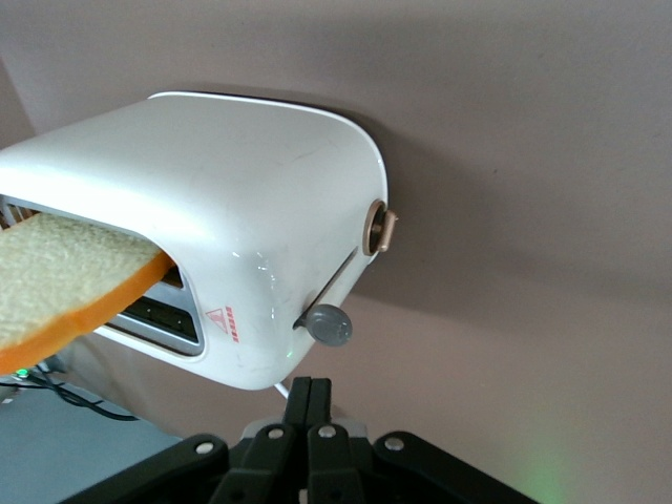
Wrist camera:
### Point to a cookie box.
I can't answer that: there isn't a cookie box in the photo.

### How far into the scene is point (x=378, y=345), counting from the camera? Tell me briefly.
Roughly 40.3 cm.

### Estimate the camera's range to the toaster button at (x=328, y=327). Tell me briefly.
Somewhere near 19.6 cm.

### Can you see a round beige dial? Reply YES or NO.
YES

